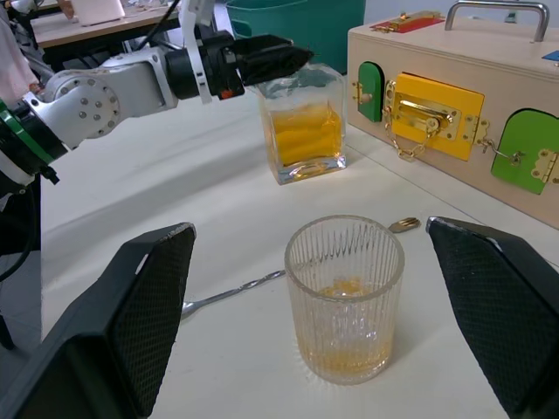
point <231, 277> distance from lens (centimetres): 30.9
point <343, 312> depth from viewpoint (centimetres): 17.6
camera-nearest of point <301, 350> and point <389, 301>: point <389, 301>
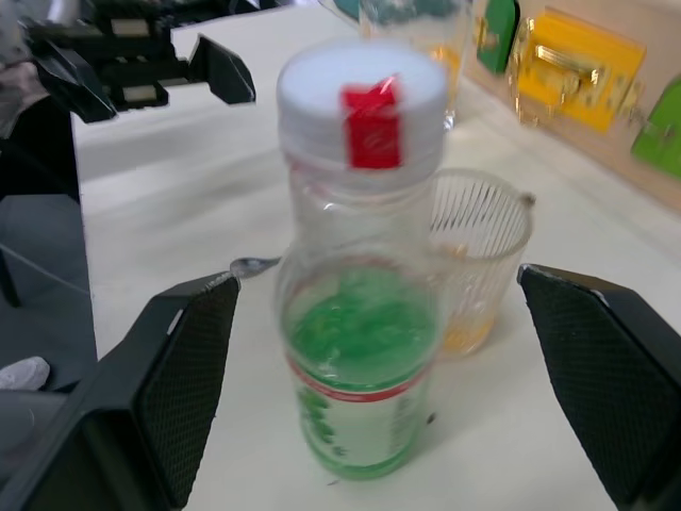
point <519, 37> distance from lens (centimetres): 40.4
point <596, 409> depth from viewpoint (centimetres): 7.3
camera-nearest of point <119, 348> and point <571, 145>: point <119, 348>
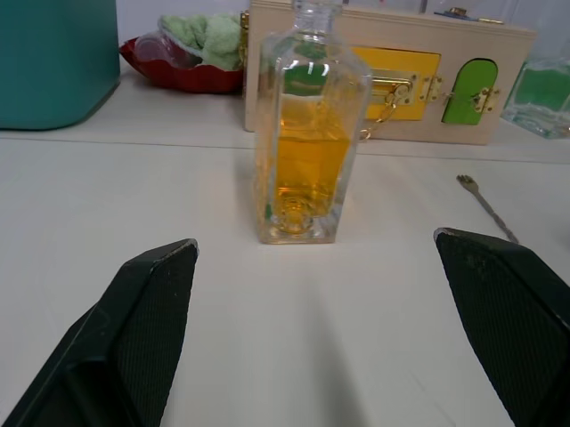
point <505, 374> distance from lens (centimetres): 7.0
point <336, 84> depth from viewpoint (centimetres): 19.5
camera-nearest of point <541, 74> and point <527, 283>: point <527, 283>
